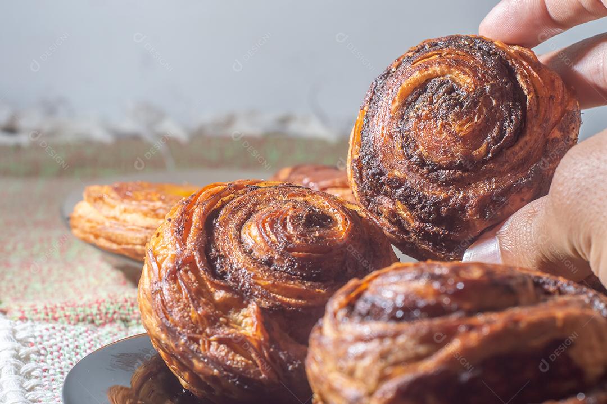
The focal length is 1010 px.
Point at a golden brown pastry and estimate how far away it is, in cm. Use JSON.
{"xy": [459, 141], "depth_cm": 33.3}
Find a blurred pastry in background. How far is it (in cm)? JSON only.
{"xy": [124, 214], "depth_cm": 47.6}
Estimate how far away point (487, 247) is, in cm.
32.6
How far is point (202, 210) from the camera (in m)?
0.313
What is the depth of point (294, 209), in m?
0.312
